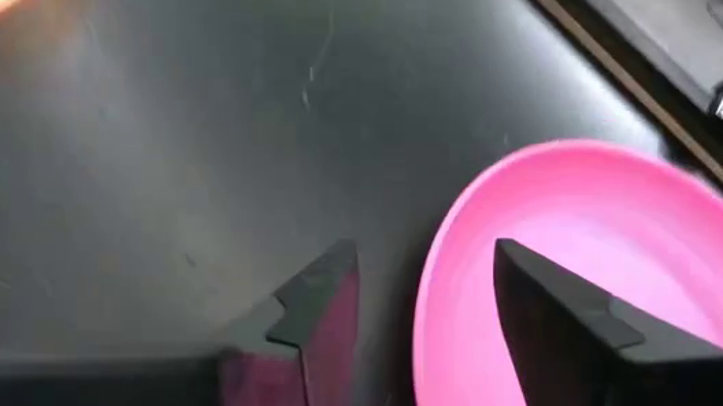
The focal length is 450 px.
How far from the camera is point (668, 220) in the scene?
0.212 meters

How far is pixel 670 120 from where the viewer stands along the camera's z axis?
0.260 m

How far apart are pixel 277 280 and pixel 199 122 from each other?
0.249ft

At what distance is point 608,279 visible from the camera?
0.198 meters

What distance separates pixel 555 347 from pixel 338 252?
1.79 inches

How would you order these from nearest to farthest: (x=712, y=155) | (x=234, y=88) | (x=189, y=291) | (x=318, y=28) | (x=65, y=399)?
(x=65, y=399)
(x=189, y=291)
(x=234, y=88)
(x=318, y=28)
(x=712, y=155)

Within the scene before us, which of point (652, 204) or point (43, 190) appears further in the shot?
point (652, 204)

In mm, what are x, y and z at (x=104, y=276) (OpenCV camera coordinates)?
(-87, 25, 155)

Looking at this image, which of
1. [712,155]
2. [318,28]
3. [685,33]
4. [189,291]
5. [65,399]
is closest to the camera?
[65,399]

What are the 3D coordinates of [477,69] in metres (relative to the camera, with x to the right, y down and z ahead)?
(0.064, -0.074, 0.241)

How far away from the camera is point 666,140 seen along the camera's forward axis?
9.92 inches

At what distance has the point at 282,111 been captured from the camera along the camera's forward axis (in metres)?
0.200

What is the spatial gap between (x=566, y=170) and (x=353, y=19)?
13.4cm

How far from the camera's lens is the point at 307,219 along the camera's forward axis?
0.180 metres

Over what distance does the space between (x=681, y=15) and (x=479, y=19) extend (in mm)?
2414

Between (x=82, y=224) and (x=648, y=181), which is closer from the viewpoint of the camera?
(x=82, y=224)

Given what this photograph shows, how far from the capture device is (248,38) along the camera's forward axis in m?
0.214

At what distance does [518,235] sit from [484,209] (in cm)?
2.5

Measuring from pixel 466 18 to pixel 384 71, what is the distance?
0.074 meters

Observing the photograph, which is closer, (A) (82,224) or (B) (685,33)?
(A) (82,224)

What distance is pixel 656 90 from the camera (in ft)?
0.885

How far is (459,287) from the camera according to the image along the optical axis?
0.178m

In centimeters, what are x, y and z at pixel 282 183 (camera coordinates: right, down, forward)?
(-3.2, -0.8, 18.5)
